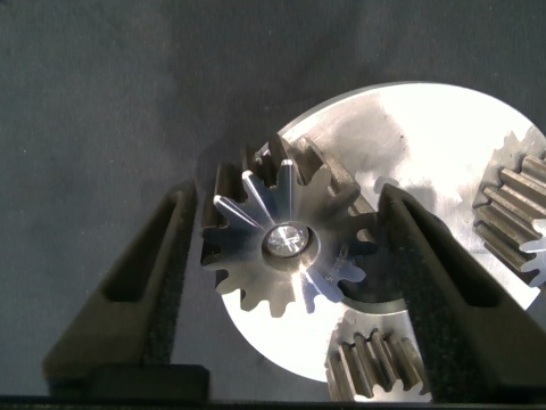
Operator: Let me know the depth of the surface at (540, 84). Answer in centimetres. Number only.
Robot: 13.0
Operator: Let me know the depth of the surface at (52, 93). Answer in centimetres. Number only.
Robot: 11.6
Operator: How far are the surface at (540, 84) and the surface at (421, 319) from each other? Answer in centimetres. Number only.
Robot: 9.6
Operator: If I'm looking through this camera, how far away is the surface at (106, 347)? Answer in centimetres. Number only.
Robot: 6.6
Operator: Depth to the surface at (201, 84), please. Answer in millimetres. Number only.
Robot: 120
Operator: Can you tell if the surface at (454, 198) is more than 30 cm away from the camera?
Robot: no
